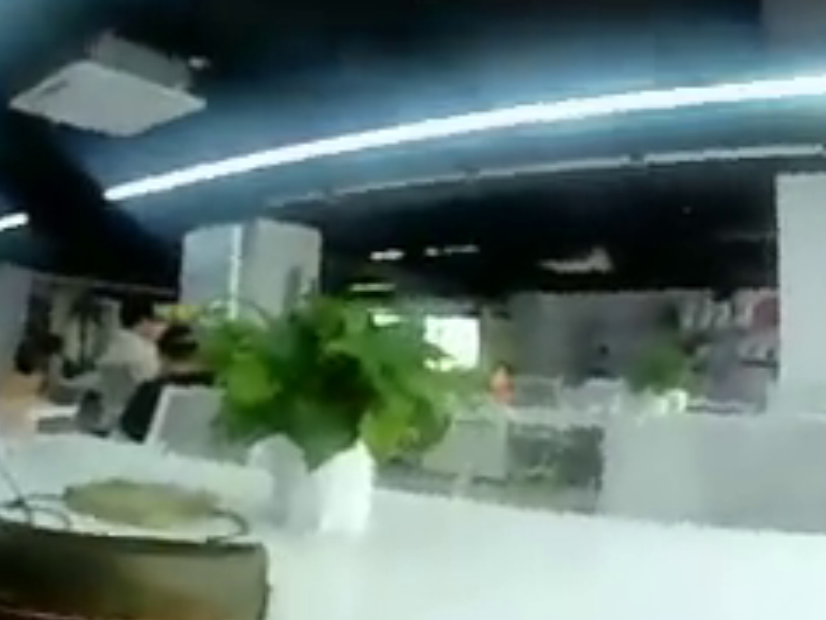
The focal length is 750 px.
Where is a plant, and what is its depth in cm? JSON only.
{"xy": [330, 373], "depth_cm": 90.1}
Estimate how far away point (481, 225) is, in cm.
580.2
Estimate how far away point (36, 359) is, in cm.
530.4
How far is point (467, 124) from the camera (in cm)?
437.8
